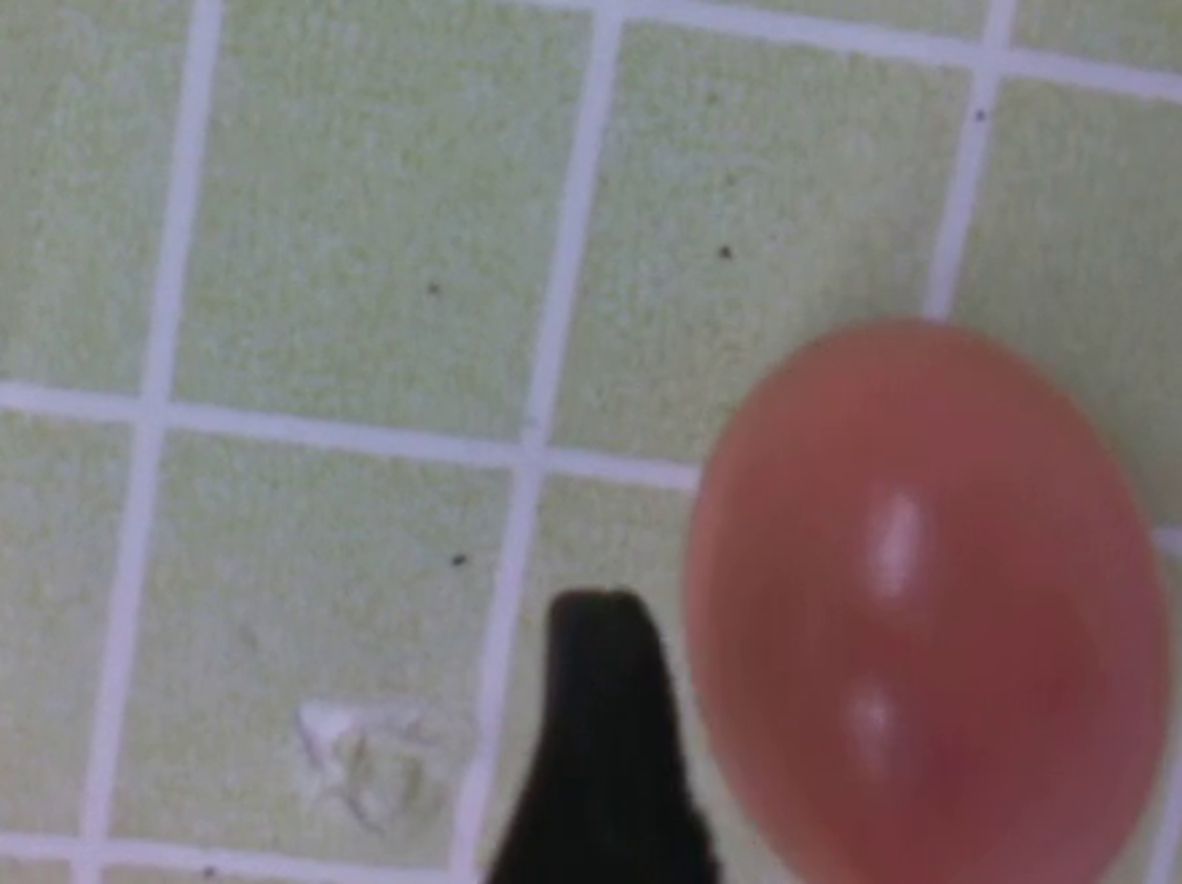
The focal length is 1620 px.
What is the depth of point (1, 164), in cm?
16.3
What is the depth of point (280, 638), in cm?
17.6
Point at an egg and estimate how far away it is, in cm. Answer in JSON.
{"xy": [926, 606], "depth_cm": 14.1}
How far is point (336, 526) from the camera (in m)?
0.174
